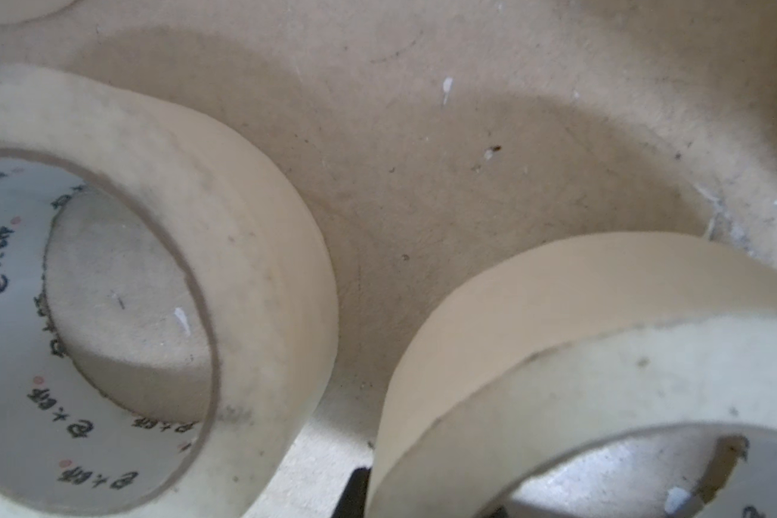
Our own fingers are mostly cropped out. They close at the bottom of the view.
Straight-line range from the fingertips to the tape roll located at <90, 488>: 9 cm.
